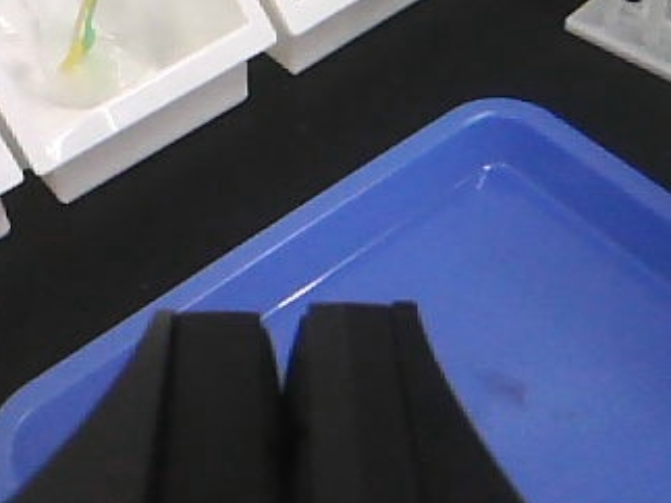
Q1. What's the depth of the spot at pixel column 71, row 273 in this frame? No need to be exact. Reply in plain English.
A1. Relative to the camera, the spot at pixel column 71, row 273 sits at a depth of 54 cm.

Q2. How far back from the lens is the spot at pixel column 109, row 474? No need to be exact. Reply in plain English.
A2. The spot at pixel column 109, row 474 lies at roughly 9 cm from the camera.

Q3. Pick the nearer of the spot at pixel column 181, row 437 and the spot at pixel column 495, row 163. Reply in plain English.
A3. Comparing how far the spot at pixel column 181, row 437 and the spot at pixel column 495, row 163 are from the camera, the nearer is the spot at pixel column 181, row 437.

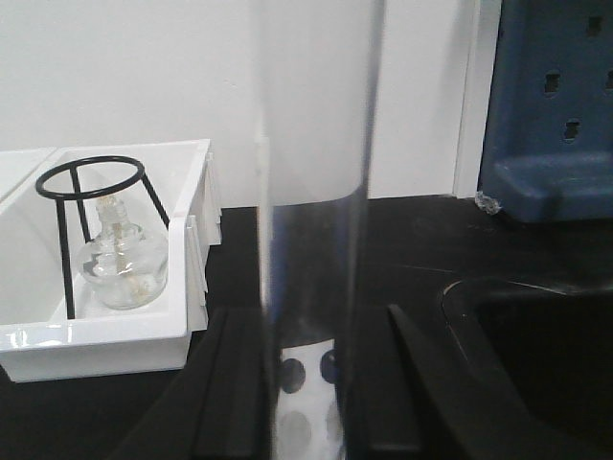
Q4. What's the depth of the white rack at column 305, row 384 in this frame? No need to be exact. Reply in plain English.
A4. Relative to the camera, the white rack at column 305, row 384 sits at a depth of 9 cm.

Q5. How far back from the lens is the spot at pixel column 245, row 24? No need to be exact. Reply in plain English.
A5. The spot at pixel column 245, row 24 lies at roughly 50 cm from the camera.

Q6. Pick the nearer of the spot at pixel column 376, row 190 and the spot at pixel column 33, row 181. Reply in plain English.
A6. Comparing how far the spot at pixel column 376, row 190 and the spot at pixel column 33, row 181 are from the camera, the nearer is the spot at pixel column 33, row 181.

